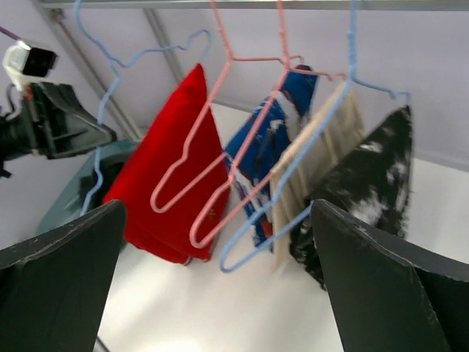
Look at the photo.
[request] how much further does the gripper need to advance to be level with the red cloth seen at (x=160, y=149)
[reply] ~25.4 centimetres
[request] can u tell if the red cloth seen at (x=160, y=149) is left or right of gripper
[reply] left
